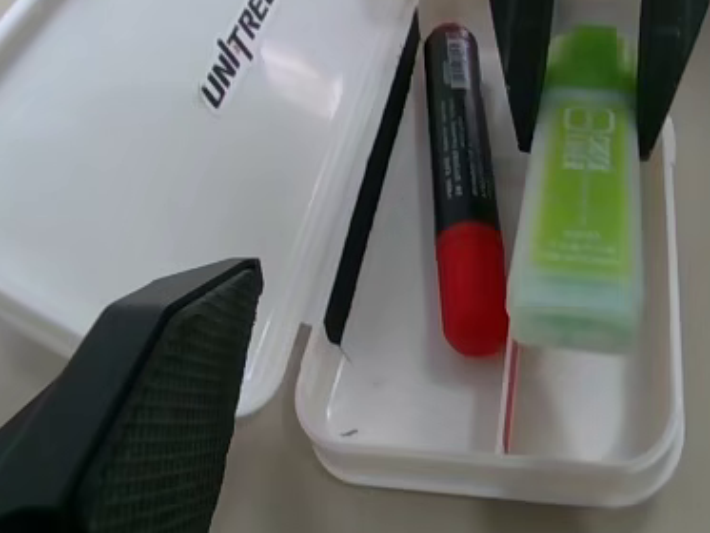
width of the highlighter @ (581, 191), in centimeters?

Approximately 2.6 cm

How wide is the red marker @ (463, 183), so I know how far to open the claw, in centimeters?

Approximately 1.8 cm

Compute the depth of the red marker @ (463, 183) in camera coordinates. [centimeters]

Approximately 21.4 cm

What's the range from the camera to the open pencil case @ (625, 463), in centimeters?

Approximately 17.0 cm

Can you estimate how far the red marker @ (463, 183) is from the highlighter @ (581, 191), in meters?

Approximately 0.054 m

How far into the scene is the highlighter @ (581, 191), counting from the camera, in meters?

Approximately 0.167 m

